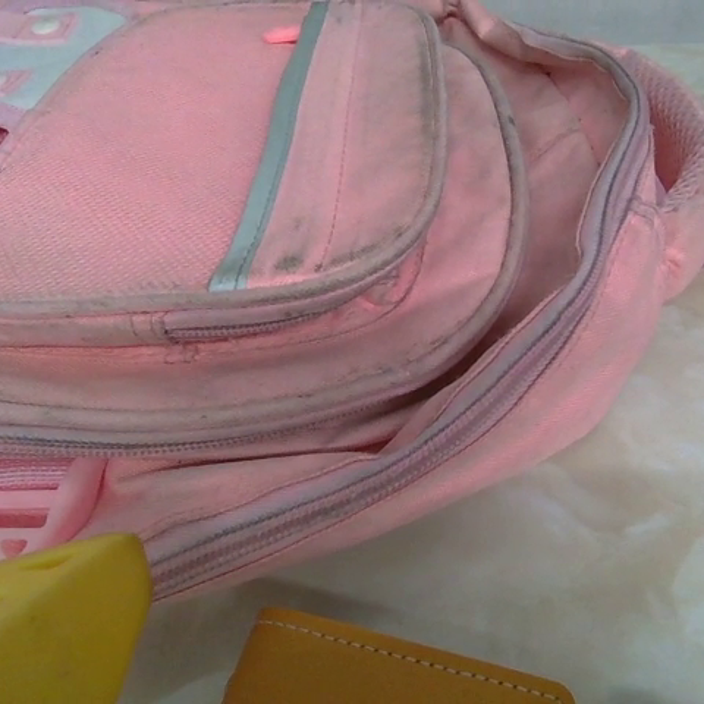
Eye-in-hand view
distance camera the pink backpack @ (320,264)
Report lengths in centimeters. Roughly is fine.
Approximately 16 cm
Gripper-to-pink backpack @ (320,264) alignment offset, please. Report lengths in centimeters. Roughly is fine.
3 cm left, 3 cm up
